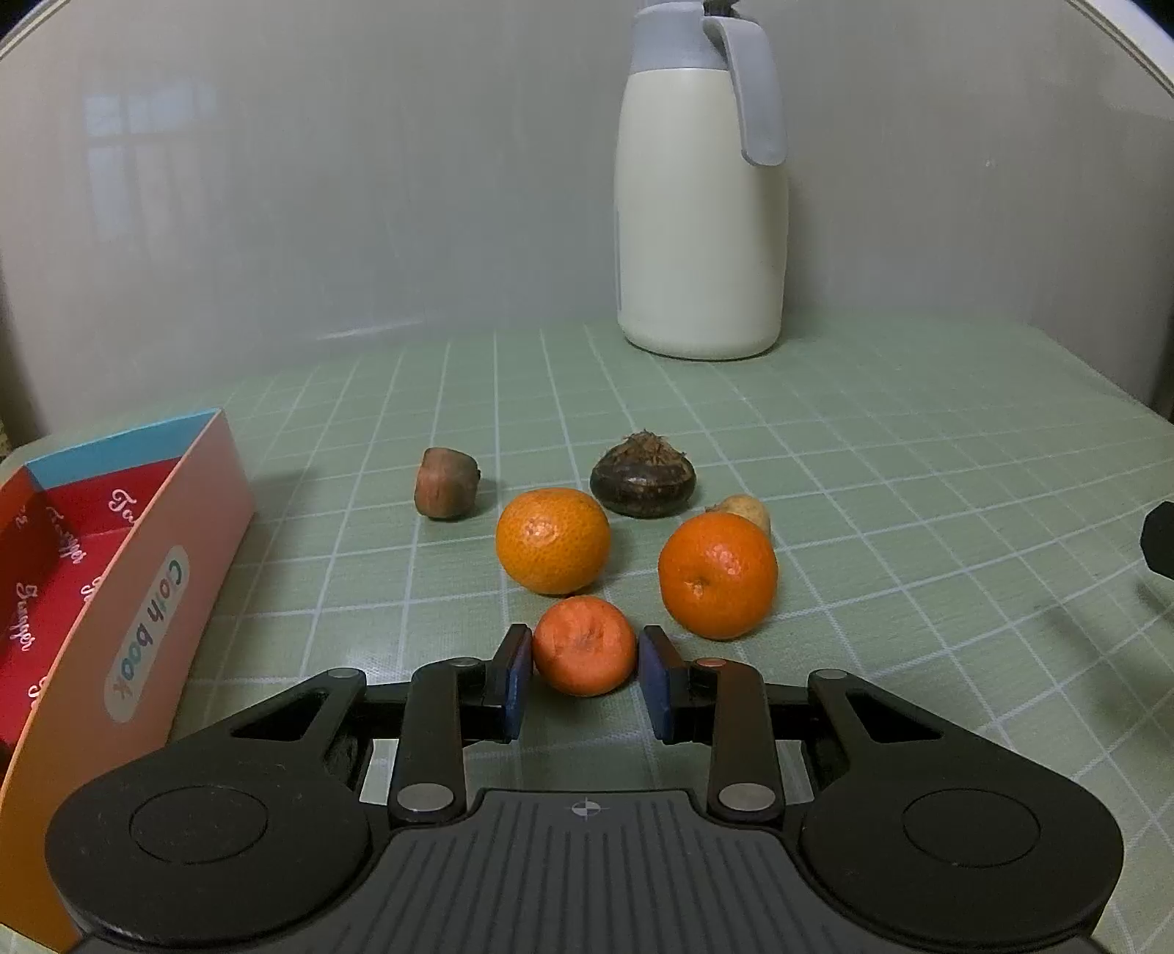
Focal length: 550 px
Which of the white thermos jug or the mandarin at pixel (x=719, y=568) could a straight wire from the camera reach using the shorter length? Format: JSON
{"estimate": "the mandarin"}

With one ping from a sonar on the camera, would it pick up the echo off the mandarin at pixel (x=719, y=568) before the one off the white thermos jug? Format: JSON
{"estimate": "yes"}

